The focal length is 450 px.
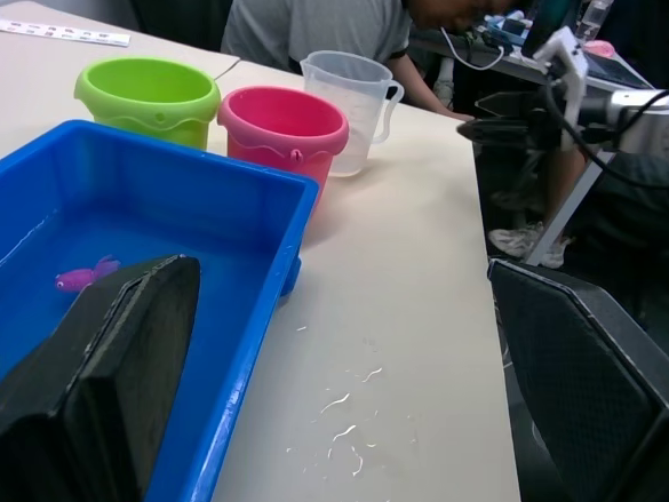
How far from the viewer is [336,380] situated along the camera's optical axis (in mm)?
287

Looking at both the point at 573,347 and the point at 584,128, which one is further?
the point at 584,128

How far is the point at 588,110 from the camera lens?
394 mm

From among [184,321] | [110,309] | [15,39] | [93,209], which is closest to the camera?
[110,309]

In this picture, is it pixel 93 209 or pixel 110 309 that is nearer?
pixel 110 309

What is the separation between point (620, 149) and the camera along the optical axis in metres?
0.40

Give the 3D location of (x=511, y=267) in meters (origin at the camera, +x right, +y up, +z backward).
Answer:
(0.036, -0.003, -0.093)

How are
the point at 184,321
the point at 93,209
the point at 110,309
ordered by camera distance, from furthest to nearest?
the point at 93,209
the point at 184,321
the point at 110,309

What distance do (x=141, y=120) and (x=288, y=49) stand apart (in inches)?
27.51

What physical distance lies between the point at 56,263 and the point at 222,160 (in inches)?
5.04

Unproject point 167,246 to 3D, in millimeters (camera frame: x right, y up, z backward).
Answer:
(-123, 3, -330)

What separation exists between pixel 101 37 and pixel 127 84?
13.83 inches

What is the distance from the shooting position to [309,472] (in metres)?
0.24

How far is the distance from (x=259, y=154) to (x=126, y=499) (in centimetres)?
30.7

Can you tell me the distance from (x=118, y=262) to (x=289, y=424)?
0.529 feet

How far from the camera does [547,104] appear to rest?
403mm

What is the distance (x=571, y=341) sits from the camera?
68 mm

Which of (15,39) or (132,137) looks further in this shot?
(15,39)

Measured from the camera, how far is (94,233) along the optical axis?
0.33 m

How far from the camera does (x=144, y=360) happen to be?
0.07m

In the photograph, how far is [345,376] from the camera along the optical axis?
11.43 inches

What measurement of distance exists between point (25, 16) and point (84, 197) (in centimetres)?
51.9

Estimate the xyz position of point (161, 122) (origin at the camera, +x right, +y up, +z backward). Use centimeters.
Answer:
(-12.9, 9.5, -33.2)
